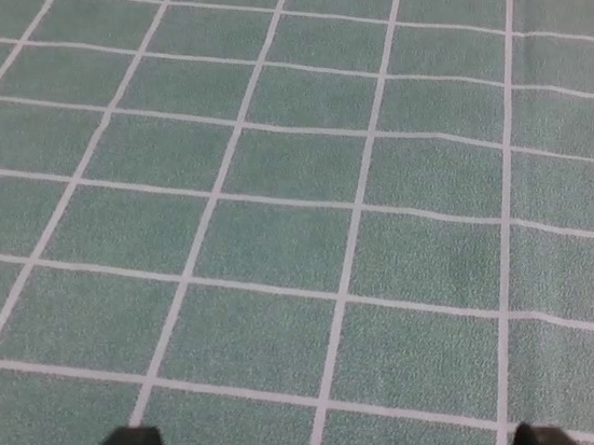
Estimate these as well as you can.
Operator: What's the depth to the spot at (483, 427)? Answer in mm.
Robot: 255
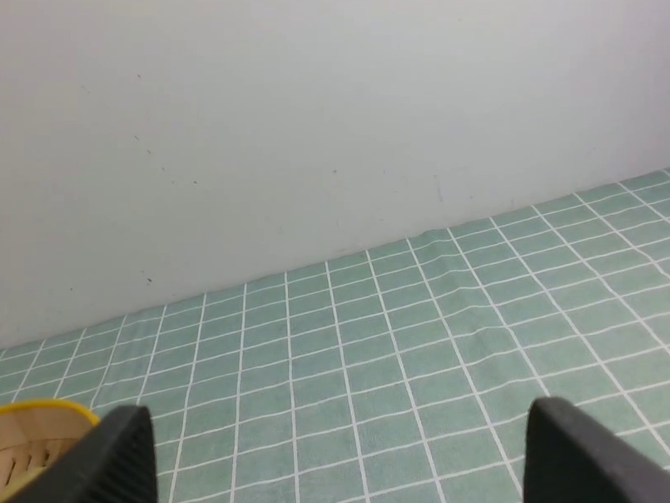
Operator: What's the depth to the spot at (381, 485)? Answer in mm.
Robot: 516
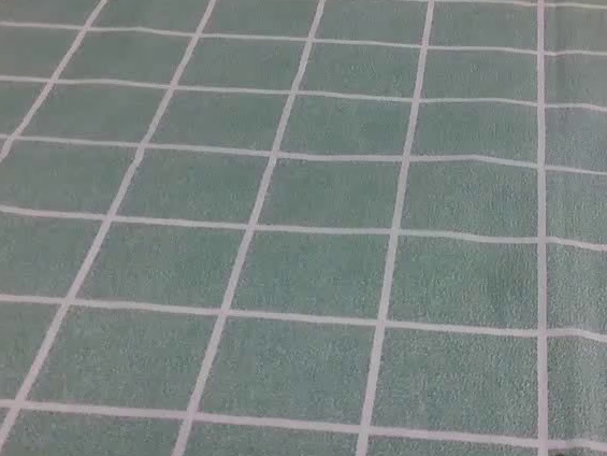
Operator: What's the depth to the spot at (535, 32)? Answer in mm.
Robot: 408
